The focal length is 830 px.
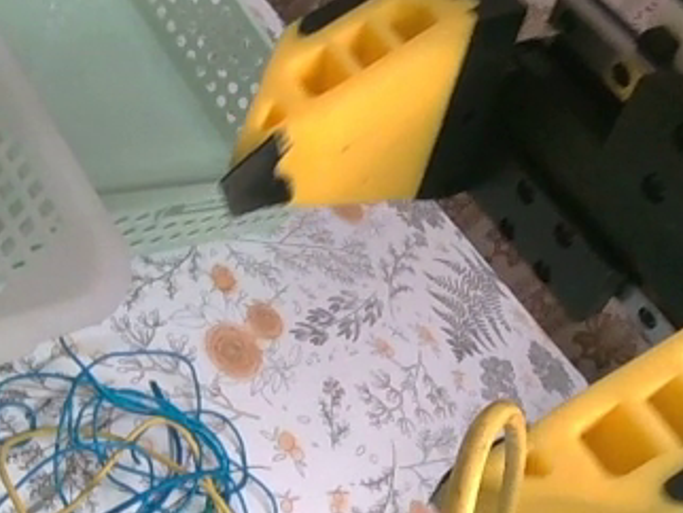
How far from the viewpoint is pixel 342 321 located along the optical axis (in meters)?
0.604

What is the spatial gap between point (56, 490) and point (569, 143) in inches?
12.06

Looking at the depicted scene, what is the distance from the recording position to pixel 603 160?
0.186 metres

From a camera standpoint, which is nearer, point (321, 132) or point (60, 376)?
point (321, 132)

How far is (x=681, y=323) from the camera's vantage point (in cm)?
17.9

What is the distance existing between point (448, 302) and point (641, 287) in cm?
52.6

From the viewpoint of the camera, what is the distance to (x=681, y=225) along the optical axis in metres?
0.171

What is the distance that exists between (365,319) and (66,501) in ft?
0.915

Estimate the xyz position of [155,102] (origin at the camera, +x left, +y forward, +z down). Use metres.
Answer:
(0.132, 0.615, -0.111)

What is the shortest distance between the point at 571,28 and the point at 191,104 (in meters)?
0.479

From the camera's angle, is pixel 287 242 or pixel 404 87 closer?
pixel 404 87

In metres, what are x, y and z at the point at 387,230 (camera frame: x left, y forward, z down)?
(-0.041, 0.718, -0.023)

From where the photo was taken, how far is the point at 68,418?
421mm

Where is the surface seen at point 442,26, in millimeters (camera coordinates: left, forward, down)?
(-22, 178, -50)

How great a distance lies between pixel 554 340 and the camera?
844 millimetres

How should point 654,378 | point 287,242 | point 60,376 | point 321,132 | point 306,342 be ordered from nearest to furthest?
point 654,378
point 321,132
point 60,376
point 306,342
point 287,242

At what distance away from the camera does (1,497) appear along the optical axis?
0.378 metres

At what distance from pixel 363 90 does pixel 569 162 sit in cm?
5.5

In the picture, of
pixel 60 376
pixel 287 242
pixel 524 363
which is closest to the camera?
pixel 60 376

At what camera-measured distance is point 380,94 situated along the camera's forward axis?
0.580 ft

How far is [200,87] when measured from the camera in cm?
64.7

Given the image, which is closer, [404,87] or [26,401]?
[404,87]

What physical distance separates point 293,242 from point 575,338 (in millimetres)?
359
